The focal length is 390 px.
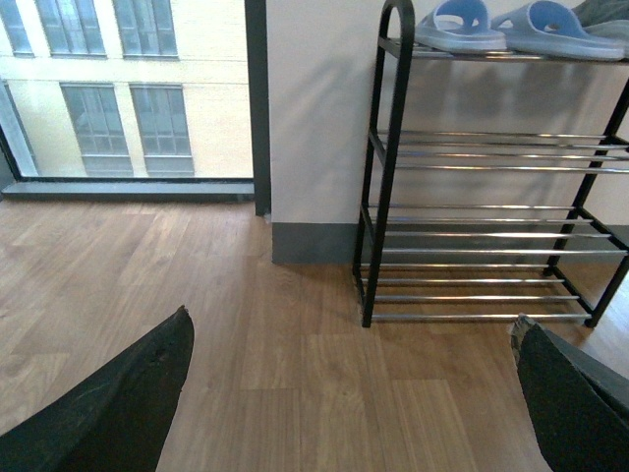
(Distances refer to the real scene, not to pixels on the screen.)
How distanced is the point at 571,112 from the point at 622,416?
35.05 inches

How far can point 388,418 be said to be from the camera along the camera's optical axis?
62.8cm

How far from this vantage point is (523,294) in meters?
0.870

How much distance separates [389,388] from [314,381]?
0.425ft

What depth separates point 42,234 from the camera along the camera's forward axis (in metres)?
1.118

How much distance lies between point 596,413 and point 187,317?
0.288 feet

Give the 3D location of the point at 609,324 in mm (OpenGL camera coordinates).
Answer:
(609, -172, -798)

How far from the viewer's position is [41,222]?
117.4 cm

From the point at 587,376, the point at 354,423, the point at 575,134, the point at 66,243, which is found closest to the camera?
the point at 587,376

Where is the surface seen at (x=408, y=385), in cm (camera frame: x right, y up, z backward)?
(16.4, -25.1, -67.8)

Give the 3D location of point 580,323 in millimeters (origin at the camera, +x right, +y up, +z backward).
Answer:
(554, -169, -807)

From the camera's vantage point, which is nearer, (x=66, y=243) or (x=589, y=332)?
(x=589, y=332)

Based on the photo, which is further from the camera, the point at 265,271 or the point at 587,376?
the point at 265,271

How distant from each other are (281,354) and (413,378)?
243 mm

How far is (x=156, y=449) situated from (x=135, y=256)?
3.371 ft

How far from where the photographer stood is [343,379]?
0.690 m

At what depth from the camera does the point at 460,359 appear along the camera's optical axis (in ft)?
2.378

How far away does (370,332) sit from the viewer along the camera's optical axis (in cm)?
77.9

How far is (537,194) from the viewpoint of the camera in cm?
87.5

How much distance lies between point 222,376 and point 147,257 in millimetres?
457

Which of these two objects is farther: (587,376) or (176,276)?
(176,276)

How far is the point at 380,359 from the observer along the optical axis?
2.374 feet

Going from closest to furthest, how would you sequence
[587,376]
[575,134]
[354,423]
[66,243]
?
[587,376], [354,423], [575,134], [66,243]
